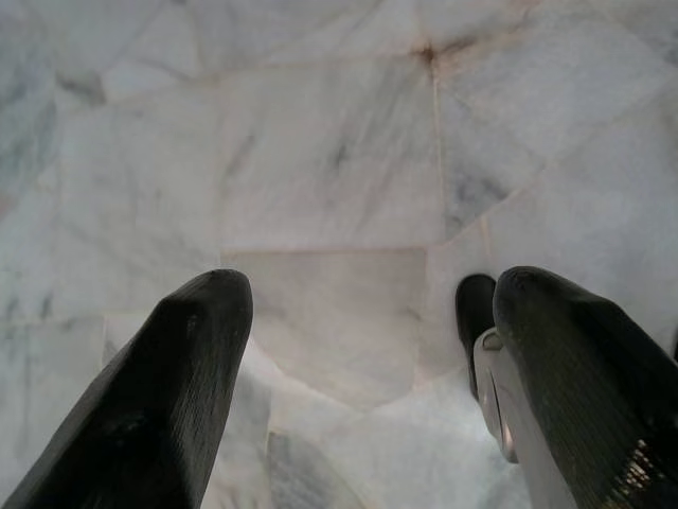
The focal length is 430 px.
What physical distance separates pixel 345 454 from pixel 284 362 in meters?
0.175

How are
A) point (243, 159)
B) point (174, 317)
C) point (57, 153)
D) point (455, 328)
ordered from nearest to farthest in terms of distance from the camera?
point (174, 317) < point (455, 328) < point (243, 159) < point (57, 153)

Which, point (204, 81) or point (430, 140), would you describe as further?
point (204, 81)

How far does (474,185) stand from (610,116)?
0.225 m

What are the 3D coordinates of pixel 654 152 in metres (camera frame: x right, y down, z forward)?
(0.458, -0.151, 0.634)

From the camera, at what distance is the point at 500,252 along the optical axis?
0.658 m

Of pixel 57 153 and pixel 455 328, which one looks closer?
pixel 455 328

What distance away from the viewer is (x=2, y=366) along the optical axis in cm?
84.8

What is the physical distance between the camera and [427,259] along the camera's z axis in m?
0.676

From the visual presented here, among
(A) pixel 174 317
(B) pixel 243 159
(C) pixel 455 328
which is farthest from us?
(B) pixel 243 159

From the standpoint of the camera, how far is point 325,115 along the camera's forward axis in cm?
72.1

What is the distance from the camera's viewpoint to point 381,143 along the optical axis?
70.0 centimetres

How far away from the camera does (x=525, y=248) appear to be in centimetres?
65.2

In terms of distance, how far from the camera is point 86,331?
821 millimetres

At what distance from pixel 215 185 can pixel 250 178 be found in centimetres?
6.9

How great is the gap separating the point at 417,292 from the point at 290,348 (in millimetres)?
227

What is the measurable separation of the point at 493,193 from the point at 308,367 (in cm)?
40.1

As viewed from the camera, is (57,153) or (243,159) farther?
(57,153)

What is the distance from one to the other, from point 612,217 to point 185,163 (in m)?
0.713

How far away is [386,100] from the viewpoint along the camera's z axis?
2.307 feet

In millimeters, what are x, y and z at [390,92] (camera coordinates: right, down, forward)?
(76, -264, 703)

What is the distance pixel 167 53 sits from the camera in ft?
2.723

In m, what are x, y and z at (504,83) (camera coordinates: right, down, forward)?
(0.253, -0.269, 0.674)
